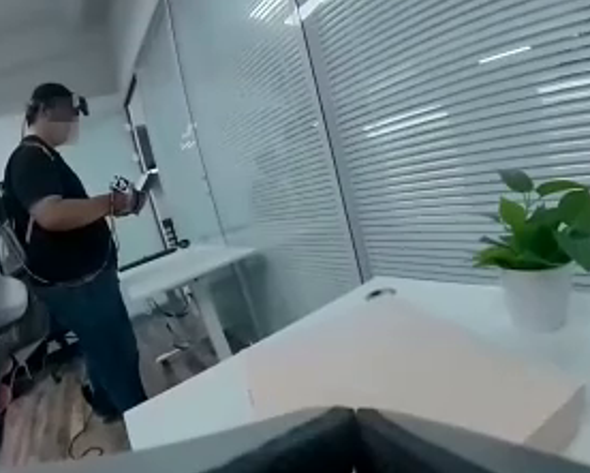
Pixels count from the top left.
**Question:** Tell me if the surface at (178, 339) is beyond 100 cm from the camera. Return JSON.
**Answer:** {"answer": true}

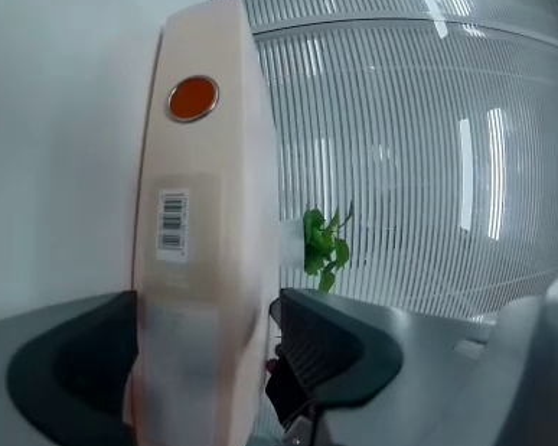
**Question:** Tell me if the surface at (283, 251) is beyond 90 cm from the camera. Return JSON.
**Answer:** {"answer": false}

